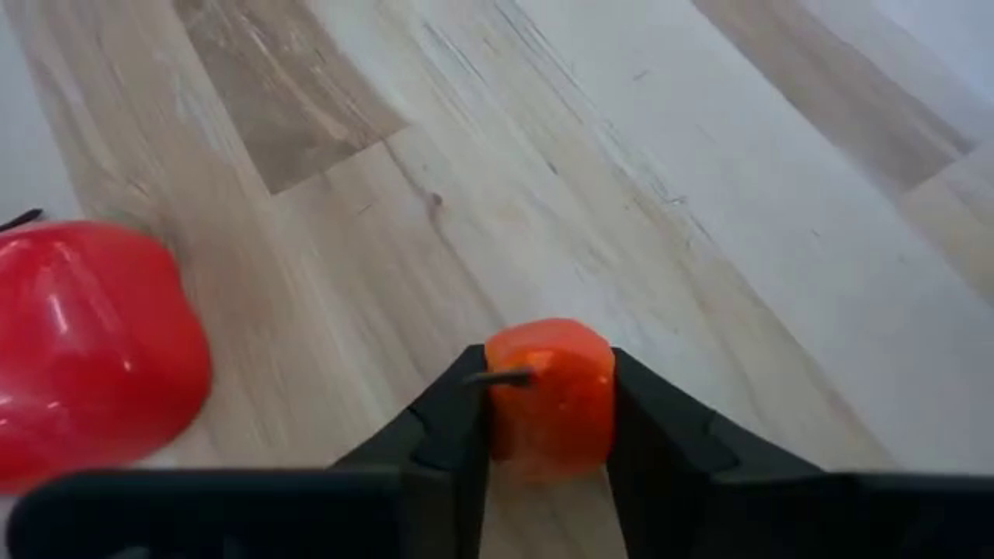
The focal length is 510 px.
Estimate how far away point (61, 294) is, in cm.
9.9
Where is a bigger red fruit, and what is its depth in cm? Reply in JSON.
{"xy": [90, 345], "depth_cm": 9.8}
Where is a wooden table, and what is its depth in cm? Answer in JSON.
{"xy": [668, 171], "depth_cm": 12.9}
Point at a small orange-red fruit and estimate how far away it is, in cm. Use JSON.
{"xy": [547, 407], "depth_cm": 8.7}
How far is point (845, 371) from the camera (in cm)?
11.2
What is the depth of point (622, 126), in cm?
13.4
